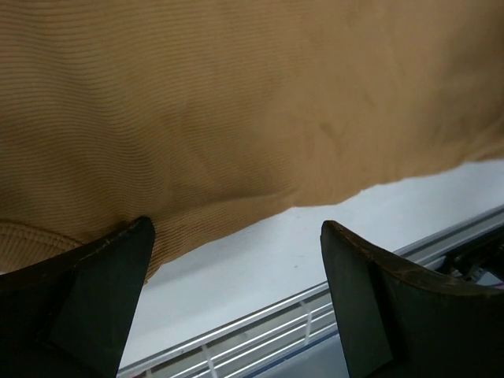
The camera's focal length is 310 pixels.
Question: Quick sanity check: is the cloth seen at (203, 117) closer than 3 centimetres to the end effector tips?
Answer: no

